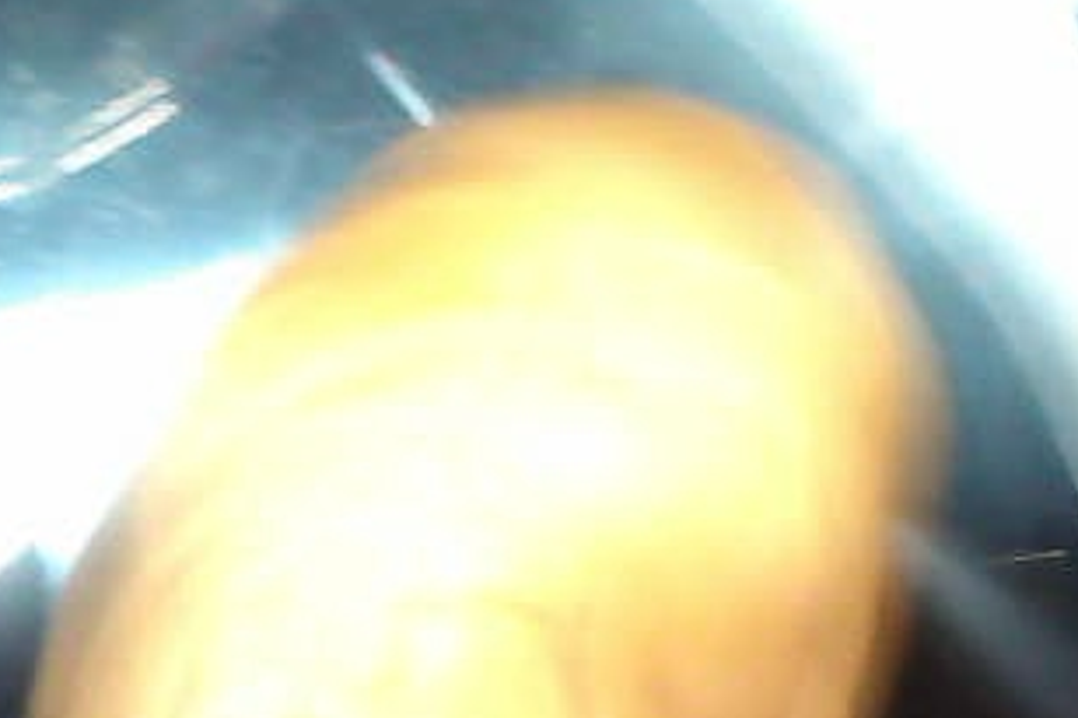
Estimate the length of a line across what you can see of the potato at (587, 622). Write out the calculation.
True size: about 4.5 cm
Endpoints: (119, 508), (877, 693)
Size in pixels = sqrt((877 - 119)^2 + (693 - 508)^2) = 780 px
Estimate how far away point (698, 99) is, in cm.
15.3
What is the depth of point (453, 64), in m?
0.154
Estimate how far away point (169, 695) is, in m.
0.080
